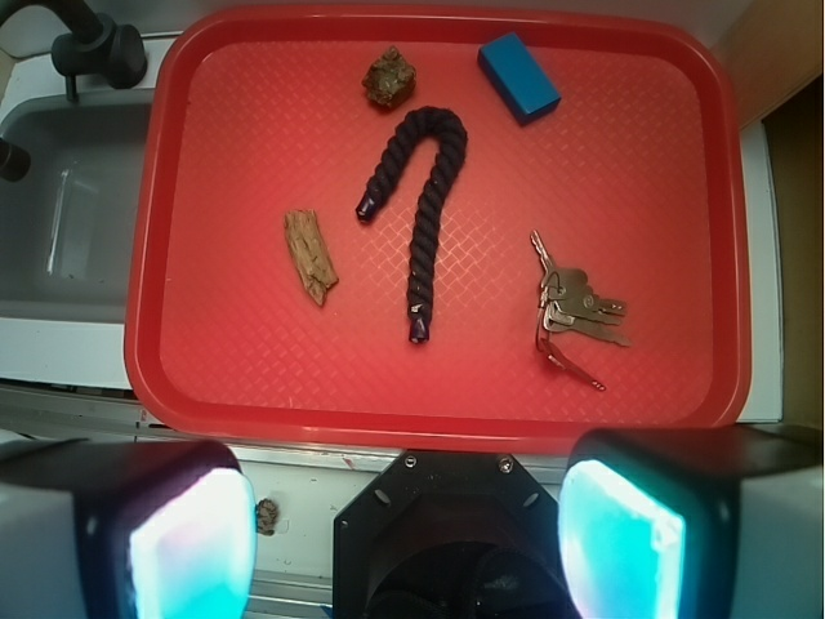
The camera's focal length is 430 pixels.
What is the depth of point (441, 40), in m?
0.296
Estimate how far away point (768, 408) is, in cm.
27.3
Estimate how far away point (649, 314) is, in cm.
27.7
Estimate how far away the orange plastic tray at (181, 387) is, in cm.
29.0
